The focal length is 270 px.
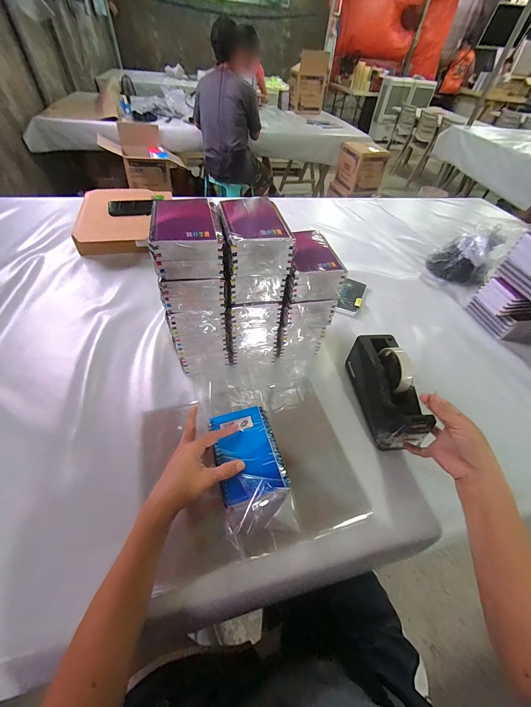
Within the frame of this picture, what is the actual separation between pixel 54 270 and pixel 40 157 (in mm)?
1781

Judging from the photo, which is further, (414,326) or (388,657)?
(414,326)

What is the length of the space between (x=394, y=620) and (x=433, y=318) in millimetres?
650

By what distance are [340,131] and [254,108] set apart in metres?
0.82

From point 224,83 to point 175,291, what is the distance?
5.829 feet

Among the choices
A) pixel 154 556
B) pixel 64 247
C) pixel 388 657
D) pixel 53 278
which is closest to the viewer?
pixel 154 556

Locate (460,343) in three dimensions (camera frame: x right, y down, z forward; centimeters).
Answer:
(47.9, -2.5, 65.6)

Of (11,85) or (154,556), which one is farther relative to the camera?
(11,85)

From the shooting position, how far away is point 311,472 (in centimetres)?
44.6

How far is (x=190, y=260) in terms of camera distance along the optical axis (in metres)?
0.37

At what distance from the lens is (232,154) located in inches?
67.37

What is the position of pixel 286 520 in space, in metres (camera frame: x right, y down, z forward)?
(0.030, 0.238, 0.381)

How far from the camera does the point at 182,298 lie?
0.40m

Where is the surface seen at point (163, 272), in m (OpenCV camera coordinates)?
(-0.140, -0.111, 0.367)

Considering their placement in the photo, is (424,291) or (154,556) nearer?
(154,556)

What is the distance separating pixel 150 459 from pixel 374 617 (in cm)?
45.5

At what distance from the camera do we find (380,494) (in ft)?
1.40

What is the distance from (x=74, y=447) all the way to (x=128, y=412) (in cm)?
9.2

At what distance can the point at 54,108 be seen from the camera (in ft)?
5.96

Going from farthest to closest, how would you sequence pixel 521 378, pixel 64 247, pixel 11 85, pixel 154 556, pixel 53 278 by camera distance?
pixel 11 85, pixel 64 247, pixel 53 278, pixel 521 378, pixel 154 556

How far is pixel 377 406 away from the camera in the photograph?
476 mm

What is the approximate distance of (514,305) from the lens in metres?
0.63

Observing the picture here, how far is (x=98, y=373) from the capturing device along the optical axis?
525 millimetres
